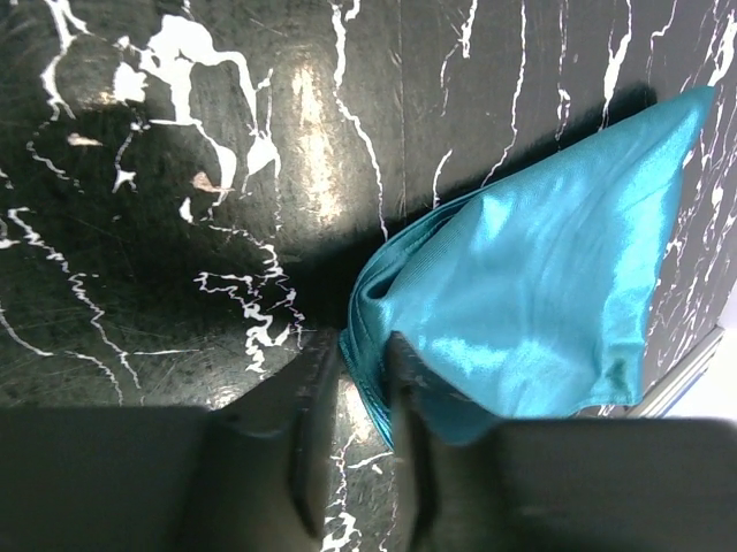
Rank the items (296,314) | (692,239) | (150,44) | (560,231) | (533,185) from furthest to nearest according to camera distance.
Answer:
1. (692,239)
2. (560,231)
3. (533,185)
4. (296,314)
5. (150,44)

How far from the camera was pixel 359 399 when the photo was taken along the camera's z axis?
187 mm

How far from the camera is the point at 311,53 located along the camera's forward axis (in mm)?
116

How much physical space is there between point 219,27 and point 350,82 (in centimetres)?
3.8

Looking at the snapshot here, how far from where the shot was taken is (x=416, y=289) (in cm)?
16.7

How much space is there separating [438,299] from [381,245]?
0.039 meters

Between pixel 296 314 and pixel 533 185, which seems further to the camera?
pixel 533 185

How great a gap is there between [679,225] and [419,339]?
10.78 inches

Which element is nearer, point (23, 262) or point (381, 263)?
point (23, 262)

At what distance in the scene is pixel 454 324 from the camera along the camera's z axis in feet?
0.645

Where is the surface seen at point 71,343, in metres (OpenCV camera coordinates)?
(-0.073, 0.015, 0.109)

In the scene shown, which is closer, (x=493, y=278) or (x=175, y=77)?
(x=175, y=77)

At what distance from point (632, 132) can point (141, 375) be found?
0.755 feet

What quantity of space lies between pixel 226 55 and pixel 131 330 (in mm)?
73

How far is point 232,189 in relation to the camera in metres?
0.118

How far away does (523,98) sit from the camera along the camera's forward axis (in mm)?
173

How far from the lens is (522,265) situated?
8.12 inches

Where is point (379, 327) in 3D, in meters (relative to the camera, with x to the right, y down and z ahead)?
(0.003, 0.016, 0.155)

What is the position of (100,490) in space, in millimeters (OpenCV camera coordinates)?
(-18, 14, 29)

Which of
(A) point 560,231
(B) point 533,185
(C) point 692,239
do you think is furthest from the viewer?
(C) point 692,239

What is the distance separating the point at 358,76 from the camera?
127mm

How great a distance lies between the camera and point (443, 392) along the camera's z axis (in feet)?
0.291

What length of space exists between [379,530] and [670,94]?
0.290m
